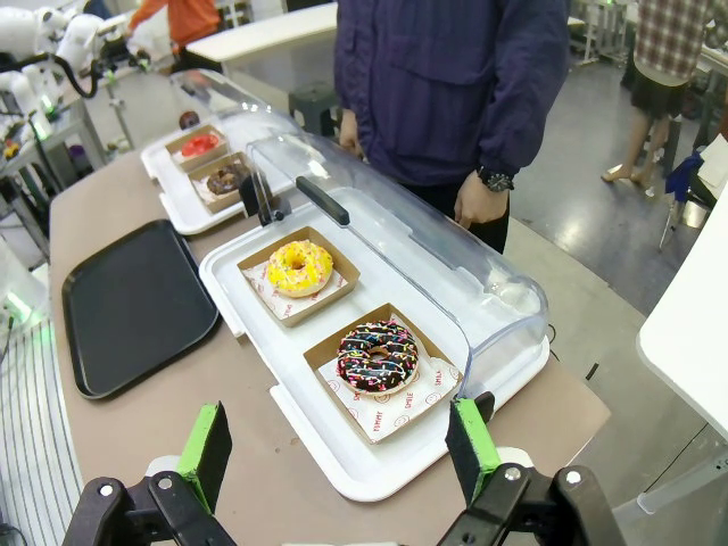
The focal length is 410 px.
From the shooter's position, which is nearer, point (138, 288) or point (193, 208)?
point (138, 288)

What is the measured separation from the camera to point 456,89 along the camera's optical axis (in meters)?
0.62

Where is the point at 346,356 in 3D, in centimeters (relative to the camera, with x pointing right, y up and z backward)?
(-2.1, -8.8, -47.2)

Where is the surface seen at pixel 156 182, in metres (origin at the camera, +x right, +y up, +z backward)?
(-0.482, 0.228, -0.850)

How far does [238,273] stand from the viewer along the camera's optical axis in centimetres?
61.7

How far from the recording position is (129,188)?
0.85m

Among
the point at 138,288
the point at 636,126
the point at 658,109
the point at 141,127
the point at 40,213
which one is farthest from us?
the point at 141,127

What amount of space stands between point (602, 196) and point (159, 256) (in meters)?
2.18

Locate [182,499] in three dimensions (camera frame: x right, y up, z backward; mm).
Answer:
(-41, -49, -77)

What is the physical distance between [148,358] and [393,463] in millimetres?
370

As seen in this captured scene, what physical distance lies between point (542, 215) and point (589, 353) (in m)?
0.81

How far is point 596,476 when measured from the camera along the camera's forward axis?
1.06 metres

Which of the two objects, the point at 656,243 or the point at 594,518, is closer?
the point at 594,518

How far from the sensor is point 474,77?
23.32 inches

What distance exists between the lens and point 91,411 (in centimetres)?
47.3

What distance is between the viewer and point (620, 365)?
51.77 inches

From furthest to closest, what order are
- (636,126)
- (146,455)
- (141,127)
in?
1. (141,127)
2. (636,126)
3. (146,455)

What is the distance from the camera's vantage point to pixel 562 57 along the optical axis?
52.1 cm

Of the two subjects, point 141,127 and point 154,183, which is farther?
point 141,127

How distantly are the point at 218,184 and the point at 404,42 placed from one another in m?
0.43

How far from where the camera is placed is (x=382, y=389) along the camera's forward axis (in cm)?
44.4

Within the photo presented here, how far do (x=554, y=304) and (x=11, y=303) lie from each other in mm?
1829

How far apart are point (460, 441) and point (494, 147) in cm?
62.0
